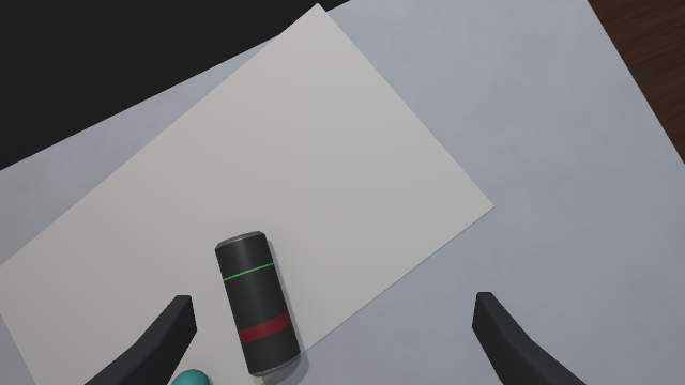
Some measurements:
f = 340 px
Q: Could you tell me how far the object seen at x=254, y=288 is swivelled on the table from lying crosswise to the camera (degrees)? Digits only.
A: 71
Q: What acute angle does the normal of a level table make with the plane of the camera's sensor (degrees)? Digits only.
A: 79
